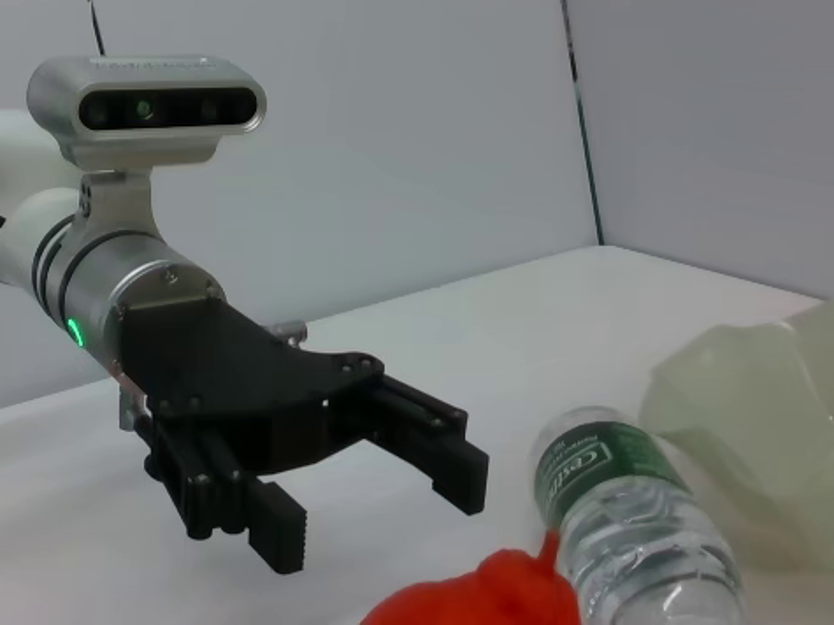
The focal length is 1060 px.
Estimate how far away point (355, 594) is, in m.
0.492
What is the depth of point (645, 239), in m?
0.937
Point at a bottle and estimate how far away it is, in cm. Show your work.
Position in the image: (645, 559)
Edge pixels: (561, 548), (696, 504)
Apparent span = √((696 - 561)² + (548 - 504)²) = 142 px
Actual span ≈ 5.2 cm
Distance = focal length × actual span / apparent span = 1060 × 5.2 / 142 = 38.8 cm
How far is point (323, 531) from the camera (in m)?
0.560
